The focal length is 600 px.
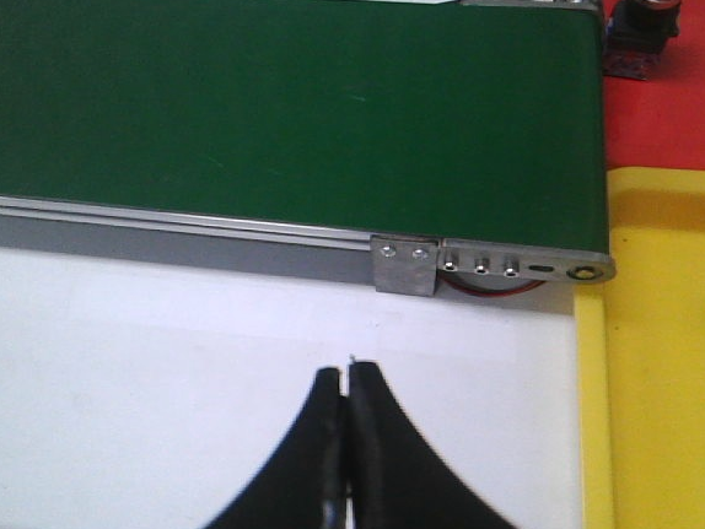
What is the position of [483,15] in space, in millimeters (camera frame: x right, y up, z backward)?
(74, 141, -341)

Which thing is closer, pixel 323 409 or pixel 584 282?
pixel 323 409

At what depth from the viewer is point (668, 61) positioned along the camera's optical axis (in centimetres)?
40.7

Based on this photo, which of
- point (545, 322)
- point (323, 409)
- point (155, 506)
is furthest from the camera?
point (545, 322)

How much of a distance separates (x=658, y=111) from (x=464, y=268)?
0.198 metres

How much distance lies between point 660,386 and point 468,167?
0.151 metres

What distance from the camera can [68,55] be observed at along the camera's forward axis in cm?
35.0

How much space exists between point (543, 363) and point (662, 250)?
0.098m

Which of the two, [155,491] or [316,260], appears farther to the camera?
[316,260]

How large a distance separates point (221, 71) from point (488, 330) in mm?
209

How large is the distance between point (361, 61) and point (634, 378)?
8.79 inches

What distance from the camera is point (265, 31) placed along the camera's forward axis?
0.347 m

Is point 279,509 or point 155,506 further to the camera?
point 155,506

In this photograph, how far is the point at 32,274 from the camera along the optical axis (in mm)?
375

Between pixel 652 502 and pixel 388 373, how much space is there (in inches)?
5.51

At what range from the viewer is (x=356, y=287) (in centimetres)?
35.7

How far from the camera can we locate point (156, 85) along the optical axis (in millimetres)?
337

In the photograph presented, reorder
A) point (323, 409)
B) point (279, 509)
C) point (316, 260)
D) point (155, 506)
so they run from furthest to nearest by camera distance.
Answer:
1. point (316, 260)
2. point (155, 506)
3. point (323, 409)
4. point (279, 509)

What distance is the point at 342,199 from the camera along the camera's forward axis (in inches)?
11.85

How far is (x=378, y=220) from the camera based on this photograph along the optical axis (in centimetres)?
29.5

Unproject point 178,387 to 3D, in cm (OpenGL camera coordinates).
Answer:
(-9.7, -6.8, -33.9)

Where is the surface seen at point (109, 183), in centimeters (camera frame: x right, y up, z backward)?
(-12.6, 4.2, -31.3)

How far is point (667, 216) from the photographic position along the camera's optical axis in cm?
34.9
